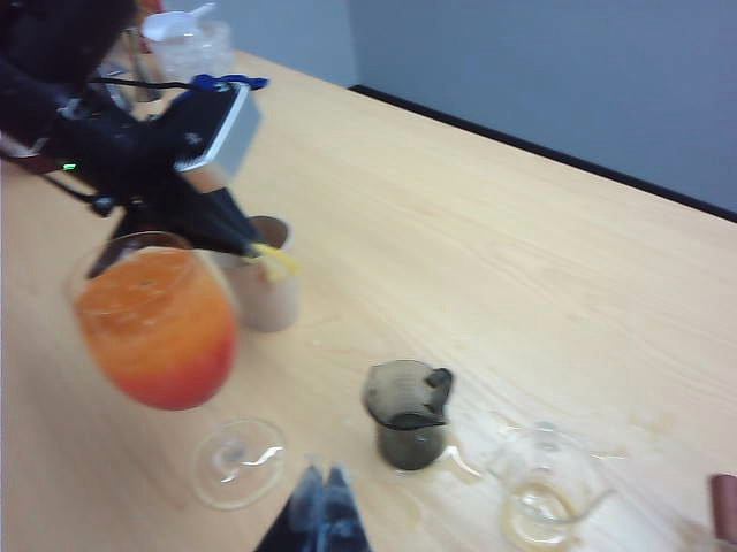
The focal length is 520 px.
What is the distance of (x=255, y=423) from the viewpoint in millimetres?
431

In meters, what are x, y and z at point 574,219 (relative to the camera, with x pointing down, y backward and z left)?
(-0.062, -0.591, -0.224)

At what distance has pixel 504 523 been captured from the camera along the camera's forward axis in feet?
1.16

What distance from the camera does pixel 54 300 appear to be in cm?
57.3

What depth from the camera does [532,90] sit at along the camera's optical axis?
6.129 ft

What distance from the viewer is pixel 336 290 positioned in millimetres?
541

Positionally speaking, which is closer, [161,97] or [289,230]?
[289,230]

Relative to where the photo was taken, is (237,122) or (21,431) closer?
(237,122)

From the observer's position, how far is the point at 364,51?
7.932 feet

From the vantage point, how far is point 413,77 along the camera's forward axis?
89.29 inches

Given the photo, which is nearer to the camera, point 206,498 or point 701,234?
point 206,498

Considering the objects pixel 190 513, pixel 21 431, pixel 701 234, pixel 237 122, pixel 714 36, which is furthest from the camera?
pixel 714 36

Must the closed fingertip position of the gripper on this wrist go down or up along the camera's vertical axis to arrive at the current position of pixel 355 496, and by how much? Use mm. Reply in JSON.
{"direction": "down", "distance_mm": 123}

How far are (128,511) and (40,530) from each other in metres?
0.06

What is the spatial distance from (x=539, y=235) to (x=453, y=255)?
0.328ft

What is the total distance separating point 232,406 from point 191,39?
80.3 cm

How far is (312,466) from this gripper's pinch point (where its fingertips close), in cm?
32.5

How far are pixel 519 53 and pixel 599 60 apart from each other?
289 mm

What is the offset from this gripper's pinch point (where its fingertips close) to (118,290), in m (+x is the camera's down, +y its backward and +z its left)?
(-0.029, -0.186, 0.129)

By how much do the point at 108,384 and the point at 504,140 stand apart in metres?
1.88

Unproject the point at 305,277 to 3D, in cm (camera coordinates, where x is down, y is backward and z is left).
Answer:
(0.4, -56.1, 7.4)

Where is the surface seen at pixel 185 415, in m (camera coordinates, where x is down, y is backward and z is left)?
(0.120, -0.445, 0.160)

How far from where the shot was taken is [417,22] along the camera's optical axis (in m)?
2.08

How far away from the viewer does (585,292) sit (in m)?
0.51

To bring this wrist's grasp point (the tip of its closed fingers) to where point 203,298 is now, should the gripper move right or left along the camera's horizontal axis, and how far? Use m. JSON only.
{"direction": "left", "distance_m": 0.083}

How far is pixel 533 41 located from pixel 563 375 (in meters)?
1.62

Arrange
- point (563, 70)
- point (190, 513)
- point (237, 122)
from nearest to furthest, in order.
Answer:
1. point (237, 122)
2. point (190, 513)
3. point (563, 70)
